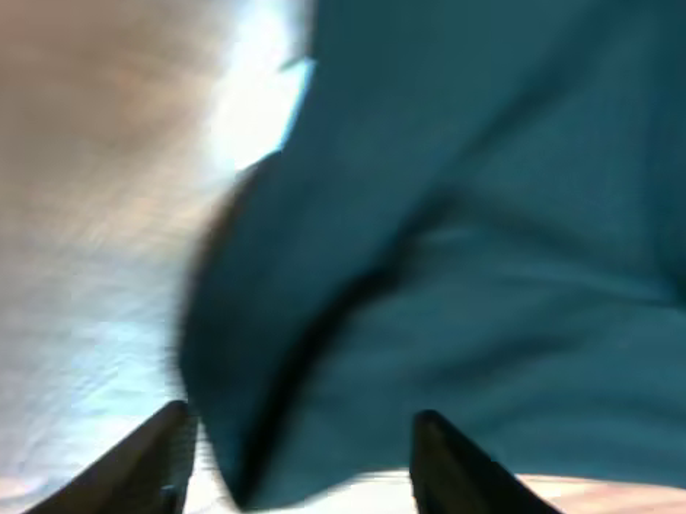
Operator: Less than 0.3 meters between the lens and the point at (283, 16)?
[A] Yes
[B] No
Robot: [A] Yes
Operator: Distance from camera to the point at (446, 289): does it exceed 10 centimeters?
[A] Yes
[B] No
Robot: [A] Yes
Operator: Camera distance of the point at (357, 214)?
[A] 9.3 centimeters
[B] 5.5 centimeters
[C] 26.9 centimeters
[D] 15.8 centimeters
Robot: [D] 15.8 centimeters
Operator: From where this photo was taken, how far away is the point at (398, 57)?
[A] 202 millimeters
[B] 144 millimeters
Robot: [B] 144 millimeters
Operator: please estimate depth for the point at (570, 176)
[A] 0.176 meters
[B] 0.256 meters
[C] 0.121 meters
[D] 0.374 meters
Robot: [A] 0.176 meters
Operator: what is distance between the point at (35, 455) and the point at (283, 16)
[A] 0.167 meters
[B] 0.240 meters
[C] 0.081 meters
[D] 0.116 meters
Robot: [A] 0.167 meters
